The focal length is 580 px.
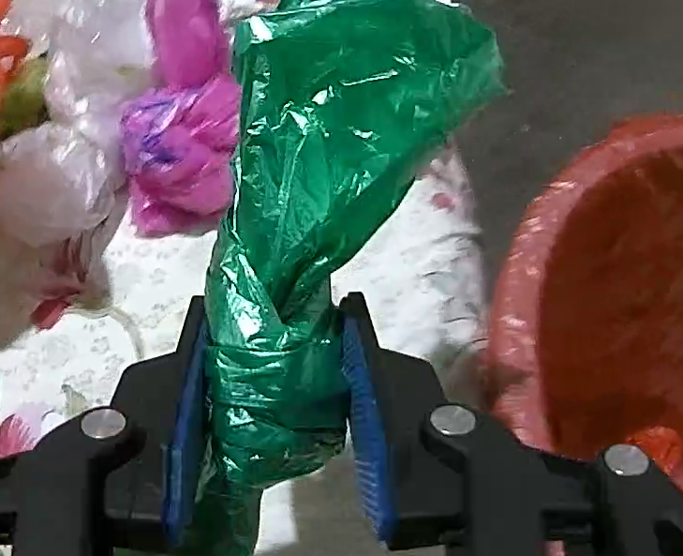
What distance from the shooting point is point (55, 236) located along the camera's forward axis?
8.74 inches

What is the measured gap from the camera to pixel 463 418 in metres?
0.084

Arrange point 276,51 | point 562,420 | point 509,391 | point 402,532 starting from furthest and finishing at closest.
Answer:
point 562,420
point 509,391
point 276,51
point 402,532

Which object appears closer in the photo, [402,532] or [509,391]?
[402,532]

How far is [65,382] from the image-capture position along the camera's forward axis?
19.5 centimetres

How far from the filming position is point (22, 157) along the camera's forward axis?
0.215m

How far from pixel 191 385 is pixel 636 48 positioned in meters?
1.434

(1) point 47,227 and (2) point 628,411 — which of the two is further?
(2) point 628,411

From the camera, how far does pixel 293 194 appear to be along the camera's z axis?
10.1 cm

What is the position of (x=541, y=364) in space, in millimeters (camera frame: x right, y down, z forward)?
(68, 31, 190)

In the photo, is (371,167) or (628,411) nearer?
(371,167)

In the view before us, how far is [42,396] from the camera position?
0.192 meters

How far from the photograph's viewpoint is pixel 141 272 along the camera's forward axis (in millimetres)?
227

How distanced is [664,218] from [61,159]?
0.301 meters

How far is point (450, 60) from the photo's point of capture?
104 millimetres

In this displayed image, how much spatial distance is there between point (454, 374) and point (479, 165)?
857mm

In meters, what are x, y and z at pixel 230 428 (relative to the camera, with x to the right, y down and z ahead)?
(-0.019, 0.028, 0.101)

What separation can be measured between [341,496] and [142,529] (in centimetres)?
10.9

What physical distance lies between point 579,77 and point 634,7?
0.439 meters

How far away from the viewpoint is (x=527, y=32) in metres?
1.244

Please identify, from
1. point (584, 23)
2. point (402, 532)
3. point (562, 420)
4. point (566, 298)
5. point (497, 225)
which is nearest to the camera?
point (402, 532)

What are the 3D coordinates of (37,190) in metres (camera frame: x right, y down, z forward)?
(-0.124, -0.032, 0.211)

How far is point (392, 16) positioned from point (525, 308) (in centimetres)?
13.1
